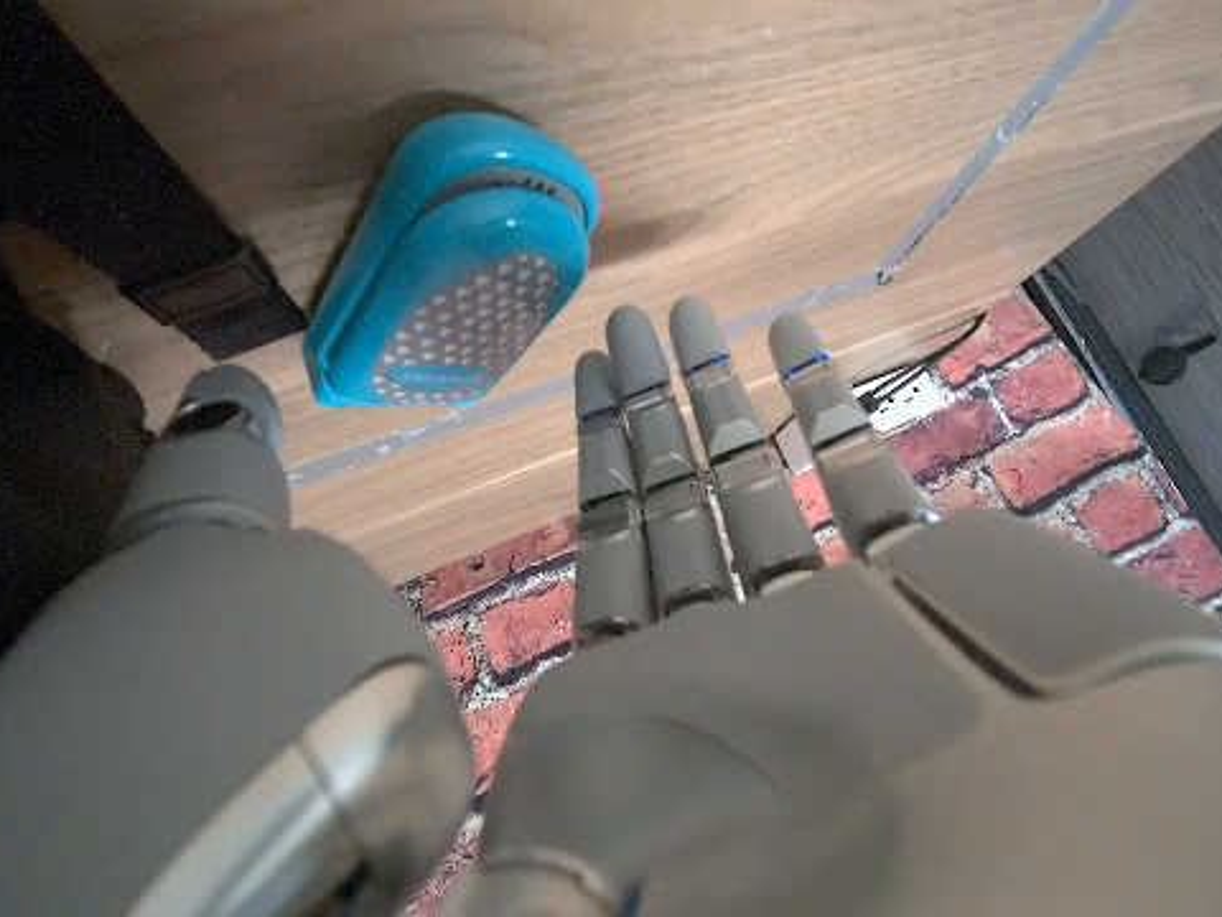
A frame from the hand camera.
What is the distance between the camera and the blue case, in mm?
125 mm
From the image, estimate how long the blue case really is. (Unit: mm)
76 mm
